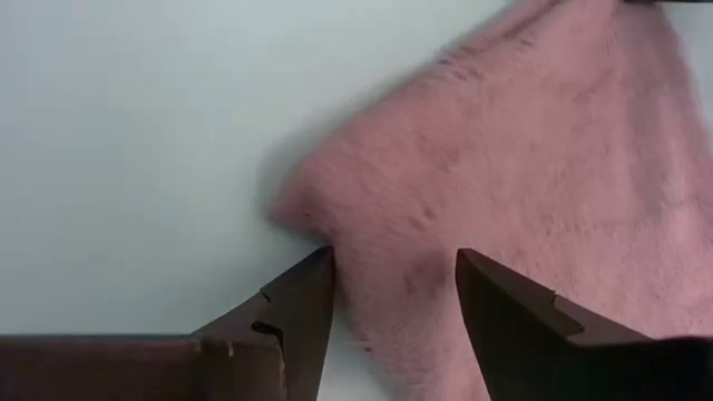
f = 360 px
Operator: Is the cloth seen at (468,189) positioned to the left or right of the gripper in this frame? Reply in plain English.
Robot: Relative to the end effector, the cloth seen at (468,189) falls on the right.
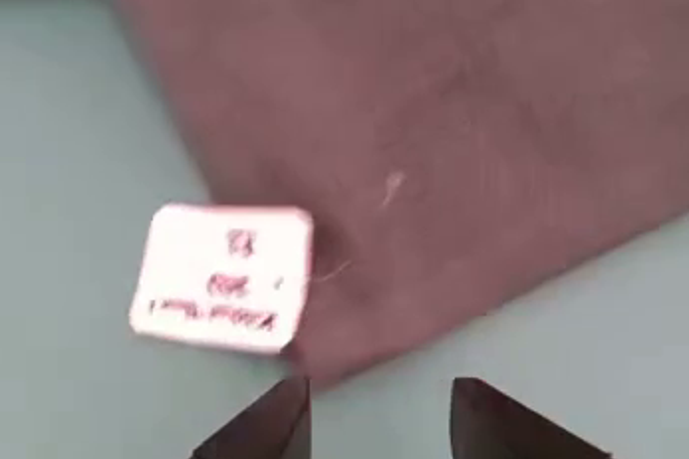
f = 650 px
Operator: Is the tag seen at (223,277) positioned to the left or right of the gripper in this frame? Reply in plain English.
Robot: Relative to the end effector, the tag seen at (223,277) falls on the left.
